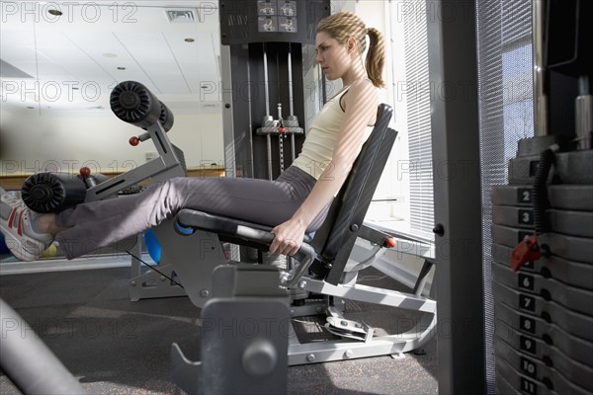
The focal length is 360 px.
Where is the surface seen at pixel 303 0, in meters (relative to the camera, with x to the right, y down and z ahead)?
(0.04, -1.11, 2.02)

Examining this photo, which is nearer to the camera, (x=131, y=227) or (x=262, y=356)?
(x=262, y=356)

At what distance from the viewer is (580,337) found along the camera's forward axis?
1.36 ft

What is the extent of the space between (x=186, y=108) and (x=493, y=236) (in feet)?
12.7

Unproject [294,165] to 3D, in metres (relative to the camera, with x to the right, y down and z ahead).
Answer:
(-0.01, -0.12, 1.37)

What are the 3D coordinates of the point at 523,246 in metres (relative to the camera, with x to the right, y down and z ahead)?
(0.30, 0.06, 0.47)

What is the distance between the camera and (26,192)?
110 cm

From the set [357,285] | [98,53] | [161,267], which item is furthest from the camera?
[98,53]

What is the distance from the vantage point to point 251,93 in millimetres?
2033

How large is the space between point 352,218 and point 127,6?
11.2ft

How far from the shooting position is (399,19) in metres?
2.43

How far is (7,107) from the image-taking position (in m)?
3.24

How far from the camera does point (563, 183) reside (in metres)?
0.45

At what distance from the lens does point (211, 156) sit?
3840 millimetres

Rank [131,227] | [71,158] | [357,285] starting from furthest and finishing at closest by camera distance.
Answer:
[71,158], [357,285], [131,227]

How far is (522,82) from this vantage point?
0.69 meters

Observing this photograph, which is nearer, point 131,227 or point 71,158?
point 131,227

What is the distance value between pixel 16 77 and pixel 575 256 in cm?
486

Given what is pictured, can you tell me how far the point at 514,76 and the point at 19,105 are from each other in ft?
12.5

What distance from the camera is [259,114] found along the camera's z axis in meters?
2.05

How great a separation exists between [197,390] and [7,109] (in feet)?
12.7

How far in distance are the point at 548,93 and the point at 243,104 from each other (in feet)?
5.44

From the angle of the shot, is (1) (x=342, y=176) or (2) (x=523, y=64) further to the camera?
(1) (x=342, y=176)
